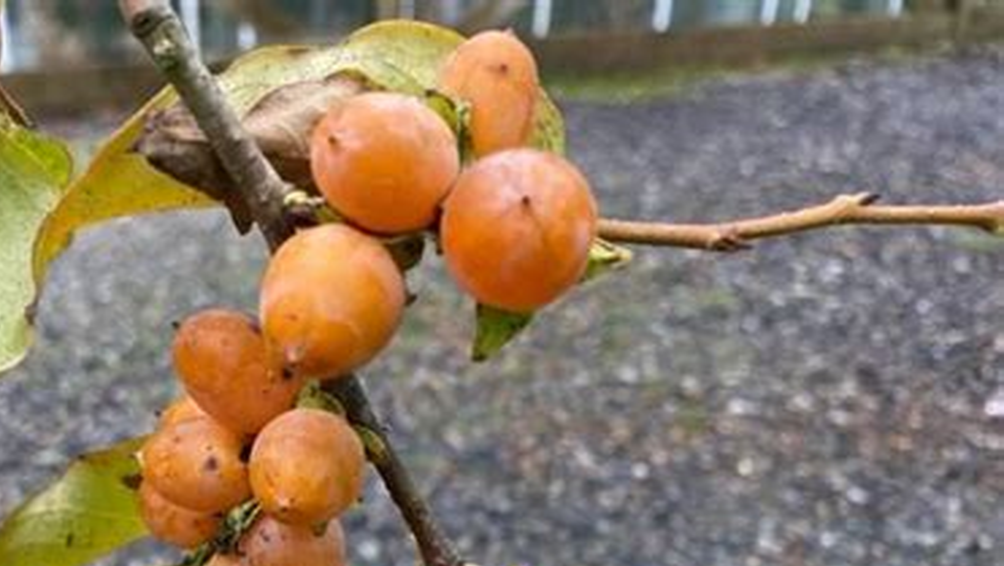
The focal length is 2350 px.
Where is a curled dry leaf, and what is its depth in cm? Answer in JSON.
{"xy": [263, 128], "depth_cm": 29.5}
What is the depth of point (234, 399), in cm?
29.5
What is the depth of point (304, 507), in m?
0.286
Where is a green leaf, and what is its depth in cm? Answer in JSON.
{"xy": [250, 88], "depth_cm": 31.5}
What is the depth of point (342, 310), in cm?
26.8
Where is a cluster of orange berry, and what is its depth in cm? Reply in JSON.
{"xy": [312, 448], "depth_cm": 28.3}
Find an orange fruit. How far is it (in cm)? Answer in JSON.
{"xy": [518, 228], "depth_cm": 26.7}
